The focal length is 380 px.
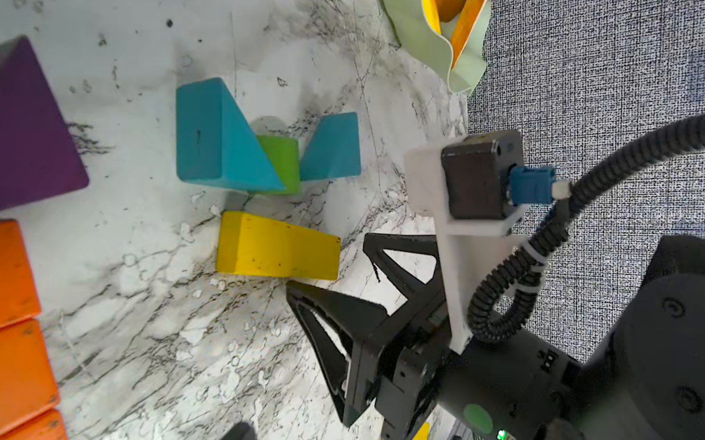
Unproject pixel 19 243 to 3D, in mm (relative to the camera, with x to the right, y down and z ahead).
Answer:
(-95, 6, 121)

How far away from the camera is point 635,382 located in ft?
0.313

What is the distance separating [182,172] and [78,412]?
0.092 meters

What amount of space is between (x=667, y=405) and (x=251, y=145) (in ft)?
0.557

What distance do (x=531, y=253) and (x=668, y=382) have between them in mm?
58

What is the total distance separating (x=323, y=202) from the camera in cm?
27.2

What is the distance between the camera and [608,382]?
0.109 meters

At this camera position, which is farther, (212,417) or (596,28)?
(596,28)

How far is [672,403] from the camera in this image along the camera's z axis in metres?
0.089

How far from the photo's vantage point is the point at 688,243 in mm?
131

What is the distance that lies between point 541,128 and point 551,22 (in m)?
0.150

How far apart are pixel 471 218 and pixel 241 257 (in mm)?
111

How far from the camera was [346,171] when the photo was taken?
25.1 cm

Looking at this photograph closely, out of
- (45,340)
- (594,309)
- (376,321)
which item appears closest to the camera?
(45,340)

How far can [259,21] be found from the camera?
0.217 metres

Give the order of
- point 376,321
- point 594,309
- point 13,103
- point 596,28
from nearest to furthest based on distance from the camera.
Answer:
point 13,103, point 376,321, point 596,28, point 594,309

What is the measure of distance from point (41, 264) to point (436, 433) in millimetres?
471

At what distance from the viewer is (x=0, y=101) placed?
106 millimetres

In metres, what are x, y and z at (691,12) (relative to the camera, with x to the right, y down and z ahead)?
(0.465, -0.268, 0.478)

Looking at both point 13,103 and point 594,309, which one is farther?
point 594,309

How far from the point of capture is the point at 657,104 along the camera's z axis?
509 mm

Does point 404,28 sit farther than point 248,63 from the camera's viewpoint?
Yes

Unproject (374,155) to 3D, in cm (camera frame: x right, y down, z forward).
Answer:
(2.1, -5.3, 33.4)
